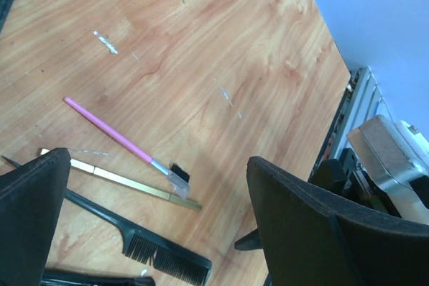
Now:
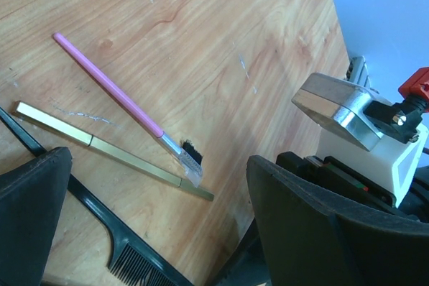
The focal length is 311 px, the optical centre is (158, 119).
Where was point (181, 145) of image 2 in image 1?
[170, 167]
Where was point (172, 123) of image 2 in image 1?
[161, 151]
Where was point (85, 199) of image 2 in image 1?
[93, 211]
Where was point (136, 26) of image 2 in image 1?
[126, 81]
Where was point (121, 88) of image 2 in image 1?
[117, 128]
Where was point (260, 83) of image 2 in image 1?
[245, 108]
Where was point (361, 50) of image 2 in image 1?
[365, 61]
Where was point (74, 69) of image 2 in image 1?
[80, 119]
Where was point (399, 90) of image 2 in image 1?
moved
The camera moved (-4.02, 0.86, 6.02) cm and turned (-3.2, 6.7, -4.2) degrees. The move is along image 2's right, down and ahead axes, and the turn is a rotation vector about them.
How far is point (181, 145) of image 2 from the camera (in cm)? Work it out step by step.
In image 1: (170, 167)
Lens distortion: small
Corrected for the turn = (170, 167) rotated by (3.2, -6.7, 4.2) degrees = (131, 149)
Disparity in x = 131 - 181 = -50 px
Pixels from centre = 131 - 158 = -27 px
Depth = (focal length * move right - pixels from centre * move ahead) / disparity = (311 * (-4.02) - (-27) * 6.02) / (-50) = (-1250.22 - (-162.54)) / (-50) = -1087.68 / (-50) = 21.8 cm
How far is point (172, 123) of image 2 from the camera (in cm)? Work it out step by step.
In image 1: (161, 151)
Lens distortion: small
Corrected for the turn = (161, 151) rotated by (3.2, -6.7, 4.2) degrees = (123, 132)
Disparity in x = 123 - 172 = -49 px
Pixels from centre = 123 - 158 = -35 px
Depth = (focal length * move right - pixels from centre * move ahead) / disparity = (311 * (-4.02) - (-35) * 6.02) / (-49) = (-1250.22 - (-210.7)) / (-49) = -1039.52 / (-49) = 21.2 cm
